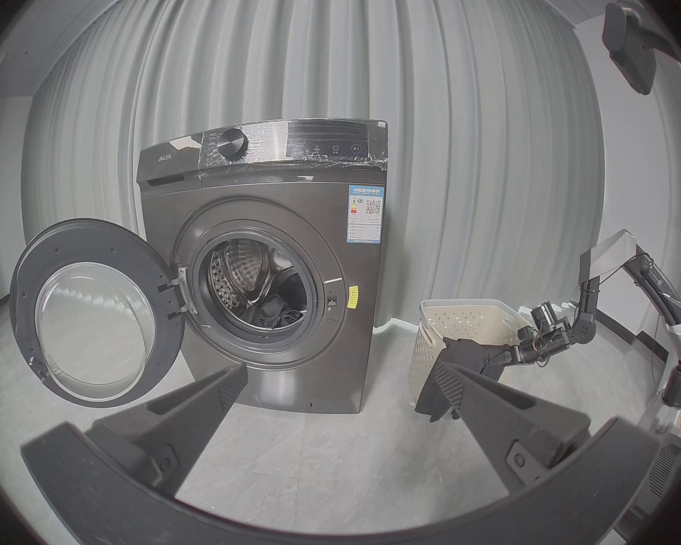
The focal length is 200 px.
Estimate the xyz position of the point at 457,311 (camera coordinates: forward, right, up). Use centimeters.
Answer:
(70.7, 45.5, -15.4)

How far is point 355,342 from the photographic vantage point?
0.484 m

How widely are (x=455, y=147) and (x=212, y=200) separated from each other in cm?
106.4

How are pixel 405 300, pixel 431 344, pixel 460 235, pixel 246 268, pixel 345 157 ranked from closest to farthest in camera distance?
pixel 345 157
pixel 431 344
pixel 246 268
pixel 460 235
pixel 405 300

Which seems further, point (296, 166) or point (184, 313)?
point (184, 313)

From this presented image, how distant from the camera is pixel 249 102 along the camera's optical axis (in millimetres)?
683

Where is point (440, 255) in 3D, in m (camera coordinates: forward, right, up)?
(1.020, 0.542, 0.087)

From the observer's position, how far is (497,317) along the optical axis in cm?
67.5

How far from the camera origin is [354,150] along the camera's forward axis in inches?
12.71

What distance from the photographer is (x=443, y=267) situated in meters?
1.030

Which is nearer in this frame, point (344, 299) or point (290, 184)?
point (290, 184)

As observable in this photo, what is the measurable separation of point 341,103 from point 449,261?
94.2 cm

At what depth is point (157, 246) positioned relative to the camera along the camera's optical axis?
39.6cm

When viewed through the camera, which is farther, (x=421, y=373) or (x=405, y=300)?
(x=405, y=300)

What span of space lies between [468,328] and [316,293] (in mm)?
675

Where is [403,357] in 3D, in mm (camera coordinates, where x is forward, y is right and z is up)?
(894, 300, -405)

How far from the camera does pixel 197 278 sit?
1.403 ft

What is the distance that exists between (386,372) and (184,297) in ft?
2.617

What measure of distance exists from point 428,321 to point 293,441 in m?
0.574

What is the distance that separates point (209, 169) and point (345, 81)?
76.1cm

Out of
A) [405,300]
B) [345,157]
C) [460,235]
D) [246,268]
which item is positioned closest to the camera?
[345,157]

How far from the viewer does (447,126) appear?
2.374 ft

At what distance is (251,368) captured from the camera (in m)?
0.524
